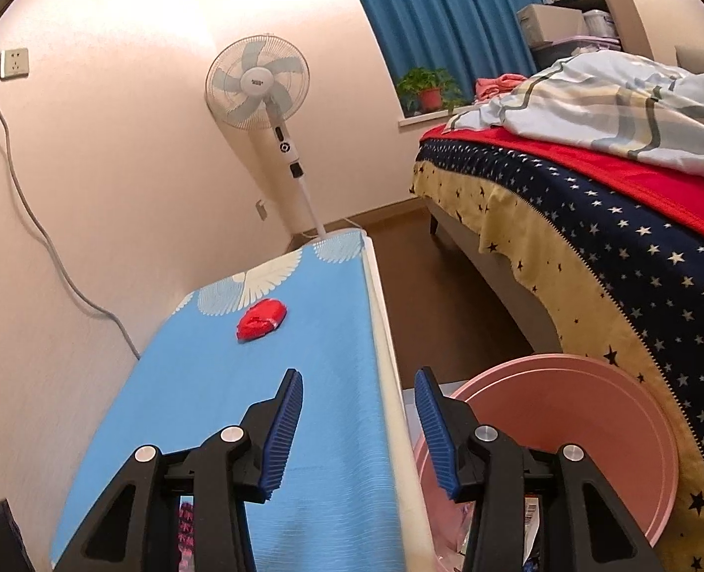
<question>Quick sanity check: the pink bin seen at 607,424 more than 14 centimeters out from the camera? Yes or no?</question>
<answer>Yes.</answer>
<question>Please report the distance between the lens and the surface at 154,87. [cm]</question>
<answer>65.0 centimeters.</answer>
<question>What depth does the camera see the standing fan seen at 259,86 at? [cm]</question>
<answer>98.3 centimeters.</answer>
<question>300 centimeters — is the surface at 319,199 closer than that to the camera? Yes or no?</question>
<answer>Yes.</answer>
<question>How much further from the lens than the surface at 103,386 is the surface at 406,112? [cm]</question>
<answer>107.6 centimeters.</answer>
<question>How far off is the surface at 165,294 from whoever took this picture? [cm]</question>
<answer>61.6 centimeters.</answer>
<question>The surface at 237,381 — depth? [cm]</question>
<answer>34.7 centimeters.</answer>
